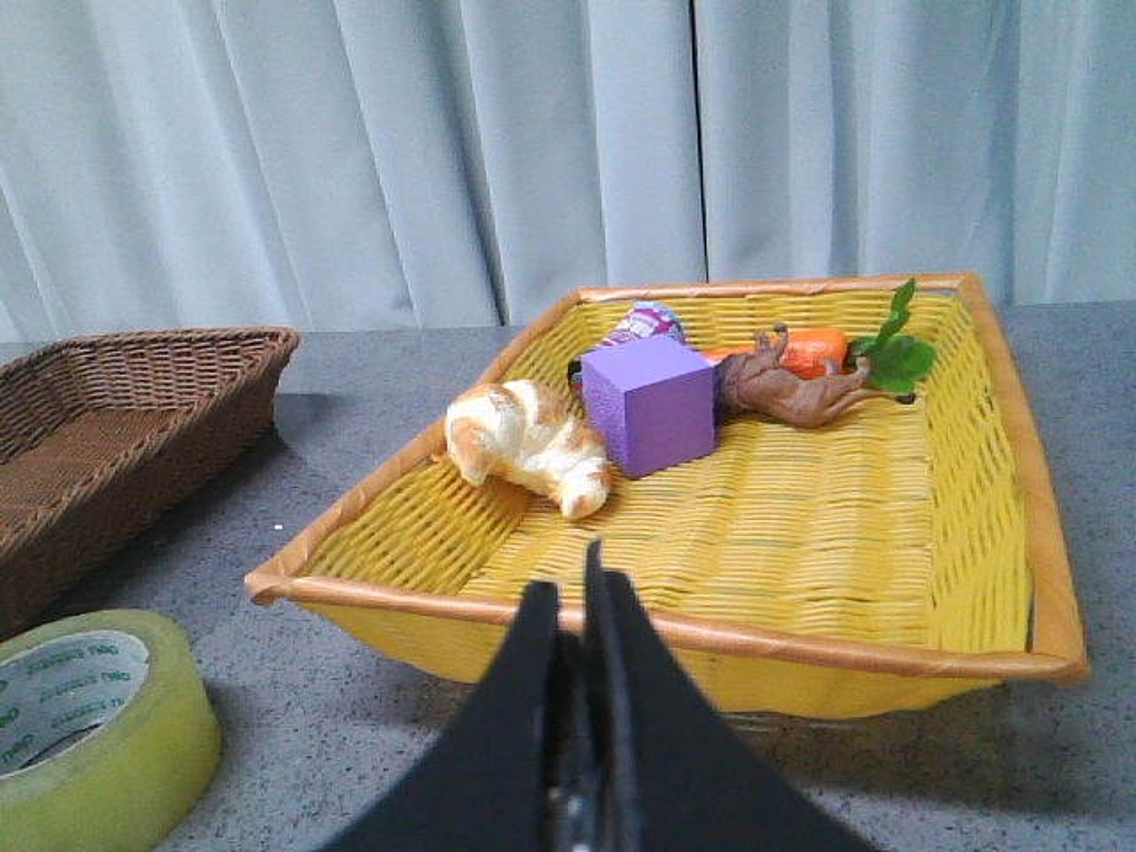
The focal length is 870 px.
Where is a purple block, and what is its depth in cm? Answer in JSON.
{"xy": [648, 389], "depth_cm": 49.1}
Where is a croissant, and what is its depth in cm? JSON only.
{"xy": [515, 430], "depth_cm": 46.6}
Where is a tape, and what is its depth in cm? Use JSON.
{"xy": [109, 723], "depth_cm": 32.6}
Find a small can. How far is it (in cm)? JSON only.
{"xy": [648, 318], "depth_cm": 58.3}
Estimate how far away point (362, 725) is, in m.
0.375
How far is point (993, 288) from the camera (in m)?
0.705
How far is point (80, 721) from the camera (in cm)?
39.9
